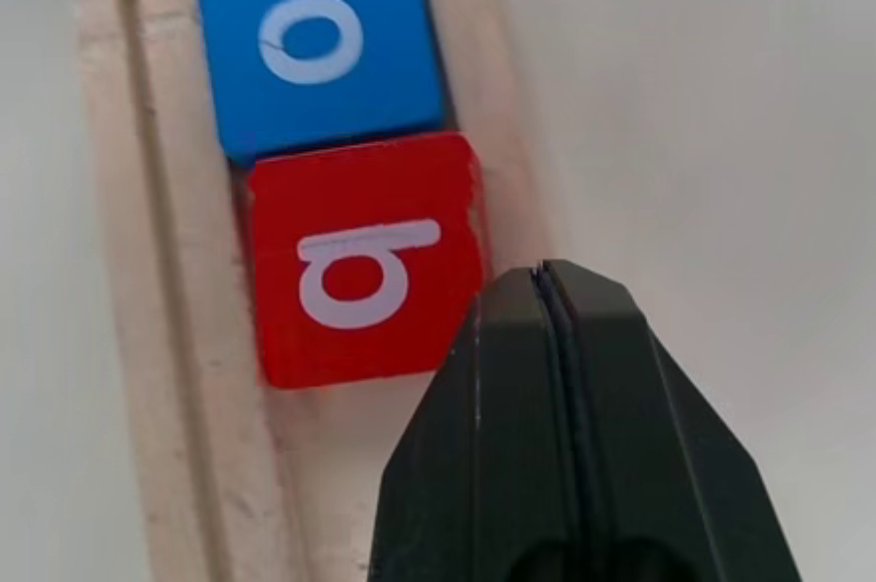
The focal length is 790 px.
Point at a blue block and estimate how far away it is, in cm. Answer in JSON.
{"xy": [318, 32], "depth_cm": 11.2}
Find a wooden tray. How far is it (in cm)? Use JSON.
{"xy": [256, 475], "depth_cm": 10.4}
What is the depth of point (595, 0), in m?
0.123
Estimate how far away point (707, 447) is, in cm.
6.6
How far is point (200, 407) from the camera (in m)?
0.107
